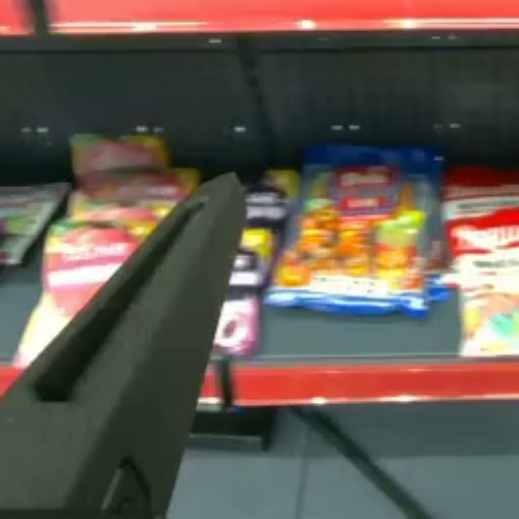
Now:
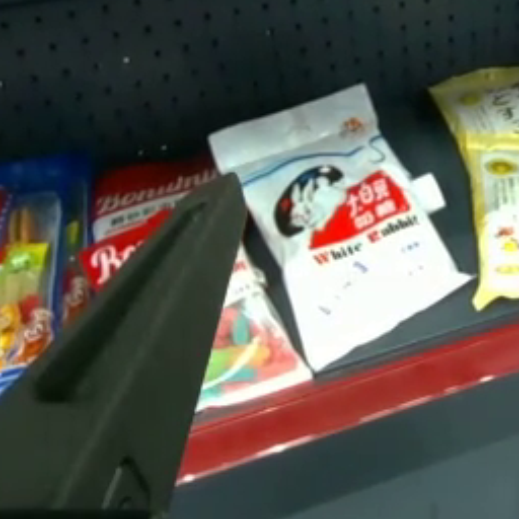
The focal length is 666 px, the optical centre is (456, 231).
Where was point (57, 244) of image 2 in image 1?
[428, 214]
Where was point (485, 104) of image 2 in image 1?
out of view
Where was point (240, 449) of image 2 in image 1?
out of view
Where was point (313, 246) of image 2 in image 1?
out of view
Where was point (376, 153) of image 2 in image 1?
out of view
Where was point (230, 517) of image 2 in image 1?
[447, 442]
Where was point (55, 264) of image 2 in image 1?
[427, 228]
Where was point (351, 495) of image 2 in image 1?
out of view
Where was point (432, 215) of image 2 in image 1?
out of view
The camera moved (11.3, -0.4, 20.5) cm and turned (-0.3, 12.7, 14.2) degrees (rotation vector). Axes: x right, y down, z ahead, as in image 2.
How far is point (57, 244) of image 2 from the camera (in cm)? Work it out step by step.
Same point in image 1: (428, 214)
Lens distortion: small
With the camera's turn undone = (428, 214) rotated by (0.3, -12.7, -14.2) degrees = (274, 236)
Shift in x = 274 − 57 = 217 px
Pixels from centre = 274 − 456 = -182 px
Depth = (focal length × move right − pixels from centre × move ahead) ÷ shift = (666 × 11.3 − (-182) × 20.5) ÷ 217 = (7525.8 − (-3731)) ÷ 217 = 11256.8 ÷ 217 = 51.9 cm
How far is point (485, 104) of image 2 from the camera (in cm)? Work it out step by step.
Same point in image 1: out of view, so can't triangulate
Depth ≈ 64.9 cm
